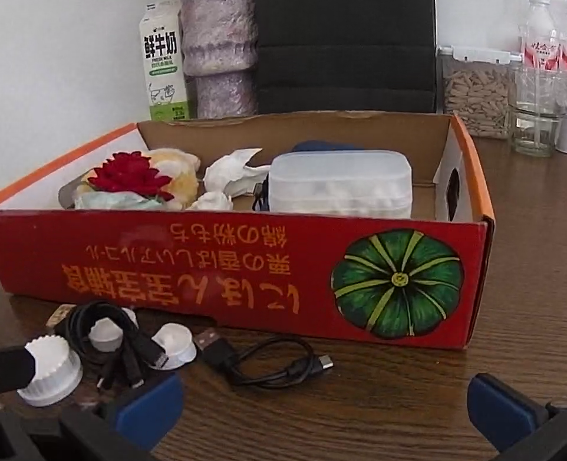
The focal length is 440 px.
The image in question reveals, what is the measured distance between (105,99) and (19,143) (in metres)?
0.373

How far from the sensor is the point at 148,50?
67.6cm

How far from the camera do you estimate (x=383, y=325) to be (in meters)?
0.200

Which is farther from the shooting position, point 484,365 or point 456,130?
point 456,130

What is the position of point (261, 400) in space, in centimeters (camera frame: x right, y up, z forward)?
(-1.1, -7.5, 18.4)

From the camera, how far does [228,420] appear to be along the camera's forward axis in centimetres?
17.6

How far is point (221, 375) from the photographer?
200mm

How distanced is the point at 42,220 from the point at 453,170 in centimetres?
27.7

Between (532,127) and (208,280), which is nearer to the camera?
(208,280)

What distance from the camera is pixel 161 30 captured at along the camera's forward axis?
66.1cm

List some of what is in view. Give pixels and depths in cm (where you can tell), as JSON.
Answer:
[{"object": "white ribbed cap", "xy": [48, 371], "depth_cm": 18.8}, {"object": "red cardboard box", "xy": [237, 259], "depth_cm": 20.5}, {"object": "clear plastic tub", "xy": [340, 184]}]

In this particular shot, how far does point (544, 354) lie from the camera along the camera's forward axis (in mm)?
184

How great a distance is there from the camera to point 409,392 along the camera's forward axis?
0.584 feet

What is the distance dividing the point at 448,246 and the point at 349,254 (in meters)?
0.043

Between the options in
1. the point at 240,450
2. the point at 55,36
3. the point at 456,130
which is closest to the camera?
the point at 240,450

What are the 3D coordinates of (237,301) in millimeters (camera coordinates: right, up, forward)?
(-23, -35, 219)

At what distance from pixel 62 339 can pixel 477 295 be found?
0.210m

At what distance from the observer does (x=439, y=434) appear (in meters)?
0.155
